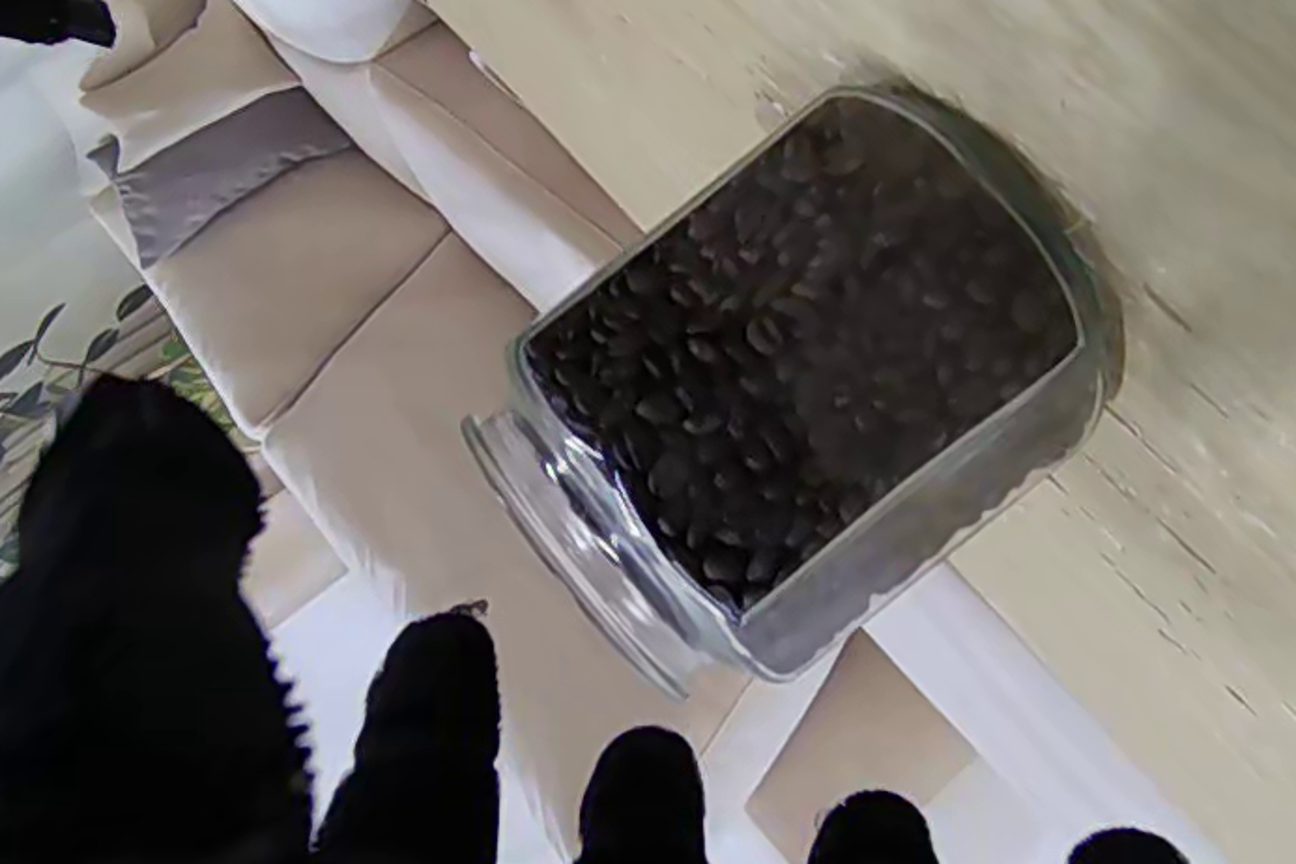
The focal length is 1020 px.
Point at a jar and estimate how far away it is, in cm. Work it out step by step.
Position in the image: (806, 386)
Endpoints: (563, 581), (1052, 192)
Size in pixels = sqrt((1052 - 563)^2 + (581 - 192)^2) = 625 px
True size: about 14.2 cm
Depth = focal length * true size / size in pixels = 1020 * 14.2 / 625 = 23.2 cm
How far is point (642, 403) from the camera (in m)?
0.23
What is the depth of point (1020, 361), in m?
0.23
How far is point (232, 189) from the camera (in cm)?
83.1
